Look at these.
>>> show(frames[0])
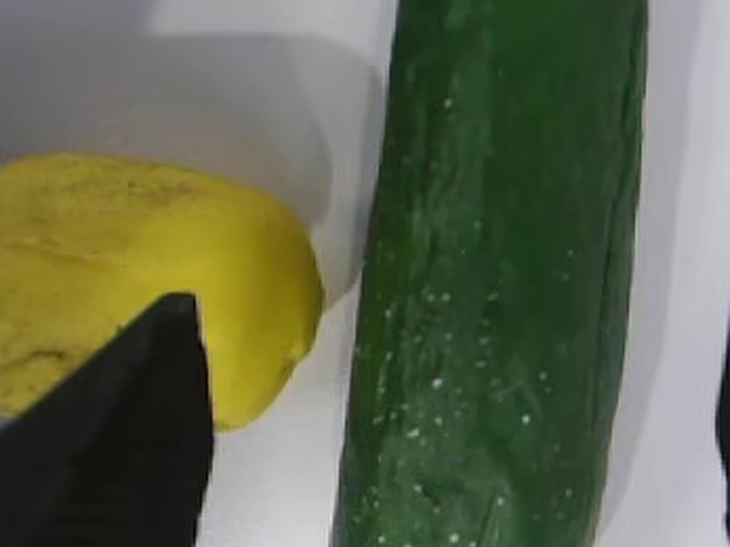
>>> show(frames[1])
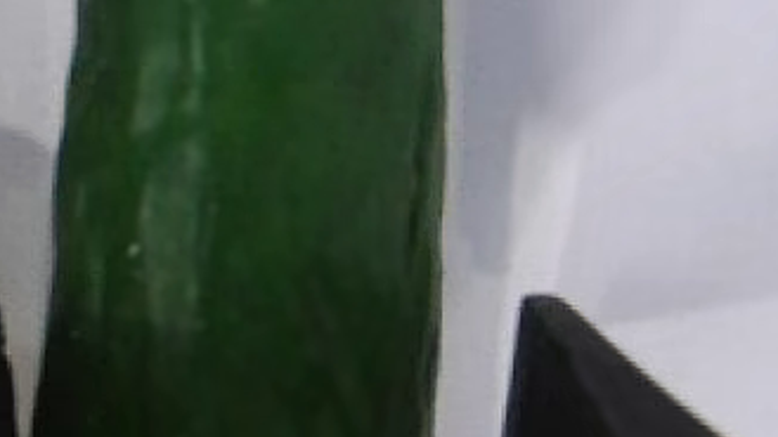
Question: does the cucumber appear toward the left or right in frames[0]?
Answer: Right

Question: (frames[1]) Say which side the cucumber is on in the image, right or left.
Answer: Left

